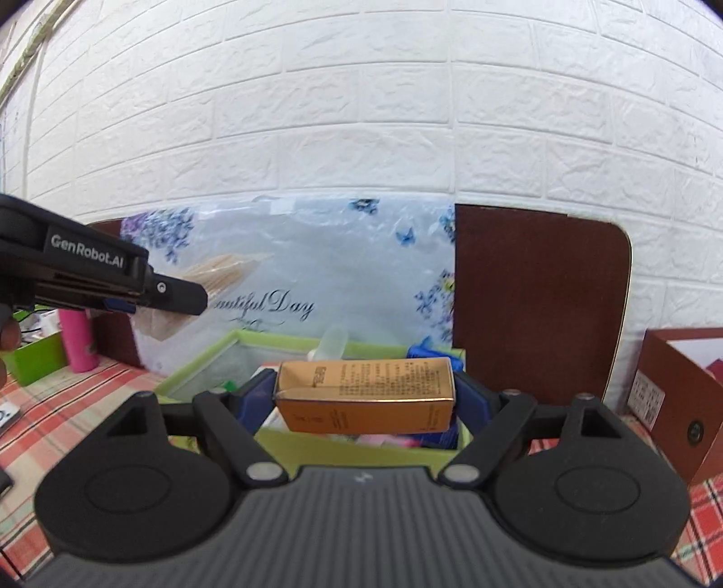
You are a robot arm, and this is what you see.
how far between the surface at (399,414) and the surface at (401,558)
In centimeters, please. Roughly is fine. 9 cm
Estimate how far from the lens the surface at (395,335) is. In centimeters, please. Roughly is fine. 36 cm
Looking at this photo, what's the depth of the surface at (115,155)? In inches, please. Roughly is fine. 16 in
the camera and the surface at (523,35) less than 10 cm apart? no
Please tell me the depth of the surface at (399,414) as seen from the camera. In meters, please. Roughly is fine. 0.12 m
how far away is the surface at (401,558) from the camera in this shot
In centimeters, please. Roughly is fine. 4 cm
